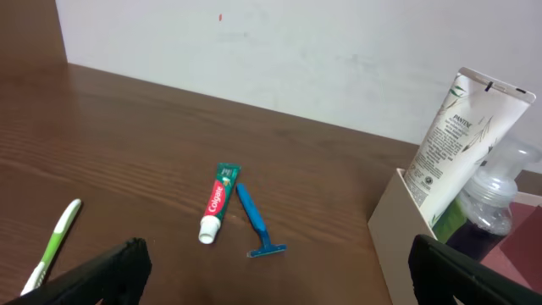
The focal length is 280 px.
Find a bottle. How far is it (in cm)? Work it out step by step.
Pixel: (472, 225)
Opposite edges: (469, 180), (510, 211)
Span in pixels = √((510 - 469)² + (211 - 180)²) = 51 px
Real span ≈ 4.7 cm
Depth = focal length · real span / span in pixels = 280 · 4.7 / 51 = 25.8 cm
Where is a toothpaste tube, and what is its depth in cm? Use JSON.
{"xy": [229, 169], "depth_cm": 38.8}
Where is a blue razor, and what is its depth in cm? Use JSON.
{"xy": [269, 248], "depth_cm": 29.3}
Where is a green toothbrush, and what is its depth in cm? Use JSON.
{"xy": [66, 219], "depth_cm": 27.4}
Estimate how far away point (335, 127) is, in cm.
60.8
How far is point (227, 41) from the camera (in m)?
0.561
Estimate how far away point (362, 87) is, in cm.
56.6
